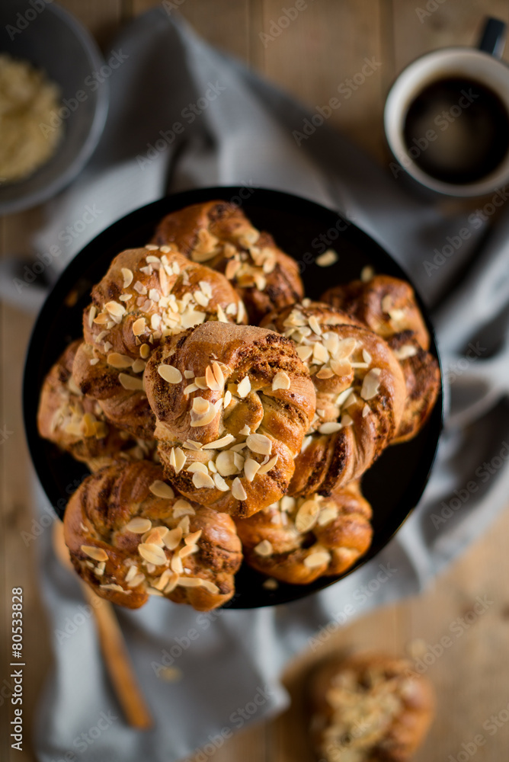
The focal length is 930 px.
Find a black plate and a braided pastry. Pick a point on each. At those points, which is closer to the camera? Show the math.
Black plate: pixel (297, 242), depth ≈ 58.7 cm
Braided pastry: pixel (230, 414), depth ≈ 47.9 cm
Compare the depths: 47.9 < 58.7
Closer to the camera: braided pastry
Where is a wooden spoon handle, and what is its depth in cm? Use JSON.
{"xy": [111, 646], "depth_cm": 72.4}
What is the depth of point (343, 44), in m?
0.751
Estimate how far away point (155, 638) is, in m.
0.718
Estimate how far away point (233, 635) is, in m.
0.718
